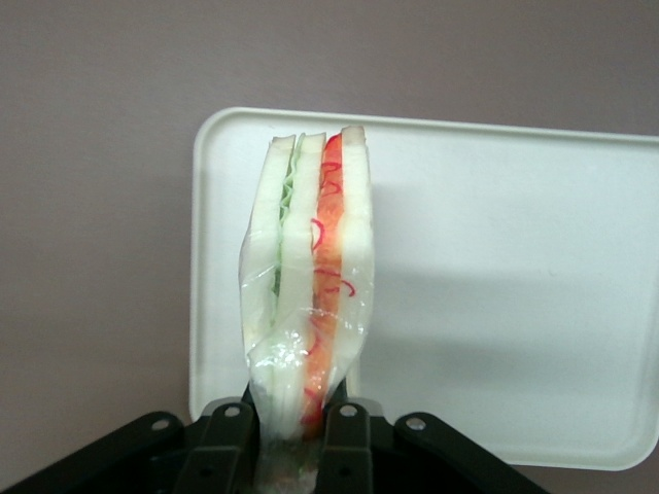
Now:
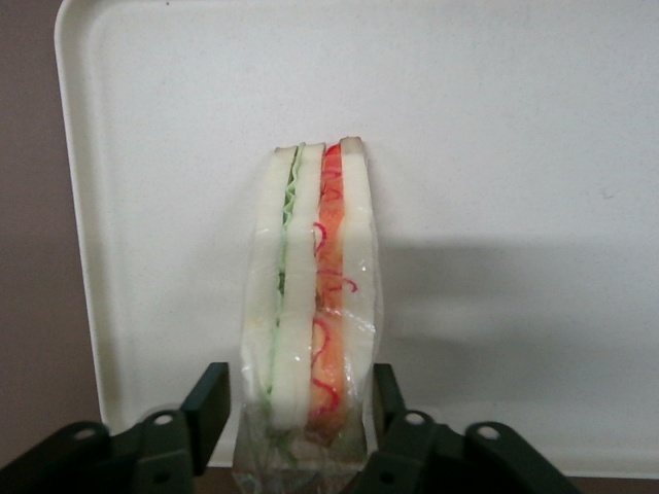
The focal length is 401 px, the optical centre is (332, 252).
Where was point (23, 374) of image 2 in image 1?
[133, 373]
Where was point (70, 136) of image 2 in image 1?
[193, 208]
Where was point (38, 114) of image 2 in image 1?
[172, 192]
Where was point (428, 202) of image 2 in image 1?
[435, 269]
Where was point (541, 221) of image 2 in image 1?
[508, 286]
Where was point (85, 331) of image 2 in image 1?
[184, 344]
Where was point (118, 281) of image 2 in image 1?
[214, 310]
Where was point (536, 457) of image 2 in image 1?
on the gripper
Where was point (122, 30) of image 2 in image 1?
[239, 142]
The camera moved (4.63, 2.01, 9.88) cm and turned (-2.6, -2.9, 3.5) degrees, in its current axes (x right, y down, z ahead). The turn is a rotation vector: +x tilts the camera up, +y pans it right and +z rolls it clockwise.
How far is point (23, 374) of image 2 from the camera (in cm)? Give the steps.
Same point in image 1: (133, 373)
Lens distortion: small
Corrected for the turn = (133, 373) rotated by (2.6, 2.9, -3.5) degrees = (167, 362)
Disparity in x = 167 - 23 = 144 px
Pixels from centre = 167 - 332 = -165 px
Depth = (focal length * move right - pixels from centre * move ahead) / disparity = (401 * 4.63 - (-165) * 9.88) / 144 = (1856.63 - (-1630.2)) / 144 = 3486.83 / 144 = 24.2 cm
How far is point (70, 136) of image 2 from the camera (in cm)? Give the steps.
Same point in image 1: (193, 208)
Lens distortion: small
Corrected for the turn = (193, 208) rotated by (2.6, 2.9, -3.5) degrees = (212, 198)
Disparity in x = 212 - 70 = 142 px
Pixels from centre = 212 - 332 = -120 px
Depth = (focal length * move right - pixels from centre * move ahead) / disparity = (401 * 4.63 - (-120) * 9.88) / 142 = (1856.63 - (-1185.6)) / 142 = 3042.23 / 142 = 21.4 cm
